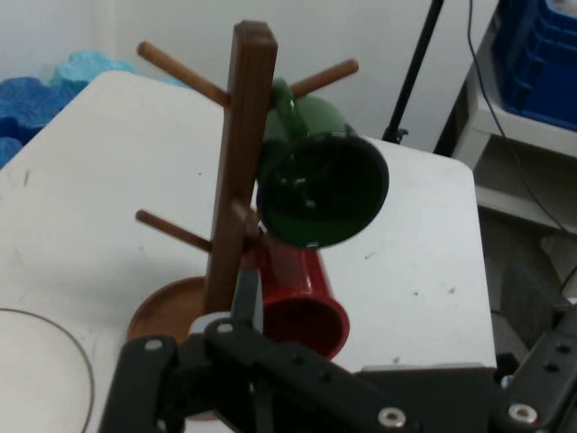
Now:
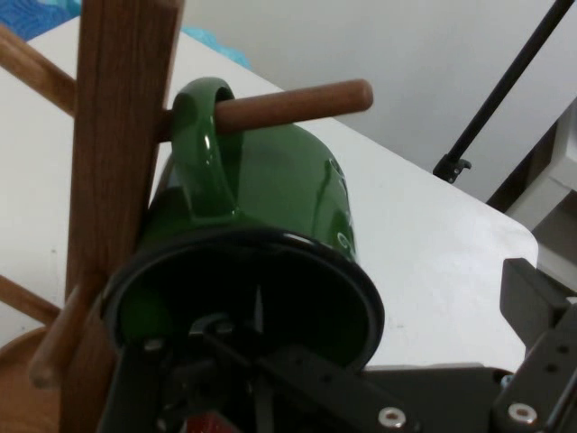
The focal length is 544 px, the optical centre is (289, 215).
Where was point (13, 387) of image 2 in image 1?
[157, 328]
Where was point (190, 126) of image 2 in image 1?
[283, 98]
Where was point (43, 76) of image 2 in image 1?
[214, 91]
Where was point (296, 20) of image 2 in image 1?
hidden
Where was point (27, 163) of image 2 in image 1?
[97, 198]
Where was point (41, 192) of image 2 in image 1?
[115, 214]
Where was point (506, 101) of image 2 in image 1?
[420, 77]
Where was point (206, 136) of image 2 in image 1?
[291, 100]
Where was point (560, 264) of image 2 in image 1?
[501, 198]
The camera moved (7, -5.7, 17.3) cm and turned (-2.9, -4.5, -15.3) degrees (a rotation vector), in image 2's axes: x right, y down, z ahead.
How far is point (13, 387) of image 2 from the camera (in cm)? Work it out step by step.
Same point in image 1: (157, 328)
Lens distortion: small
Corrected for the turn = (157, 328) rotated by (2.9, 4.5, 15.3) degrees = (181, 266)
Disparity in x = 181 - 13 = 168 px
Pixels from centre = 181 - 289 = -108 px
Depth = (focal length * move right - pixels from centre * move ahead) / disparity = (544 * 7 - (-108) * 17.3) / 168 = (3808 - (-1868.4)) / 168 = 5676.4 / 168 = 33.8 cm
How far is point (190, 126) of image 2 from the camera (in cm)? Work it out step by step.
Same point in image 1: (283, 98)
Lens distortion: small
Corrected for the turn = (283, 98) rotated by (2.9, 4.5, 15.3) degrees = (361, 77)
Disparity in x = 361 - 190 = 171 px
Pixels from centre = 361 - 289 = 72 px
Depth = (focal length * move right - pixels from centre * move ahead) / disparity = (544 * 7 - 72 * 17.3) / 171 = (3808 - 1245.6) / 171 = 2562.4 / 171 = 15.0 cm
